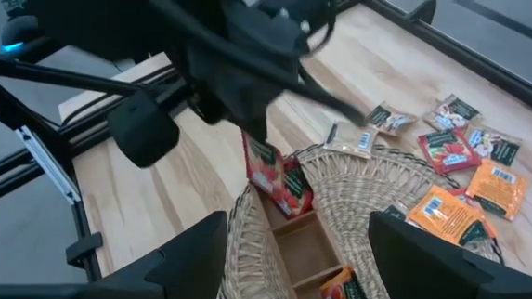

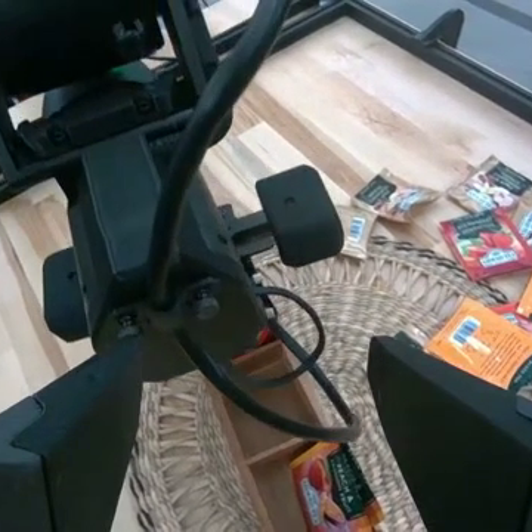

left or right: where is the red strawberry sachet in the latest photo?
Right

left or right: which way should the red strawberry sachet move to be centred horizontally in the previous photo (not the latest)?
Left

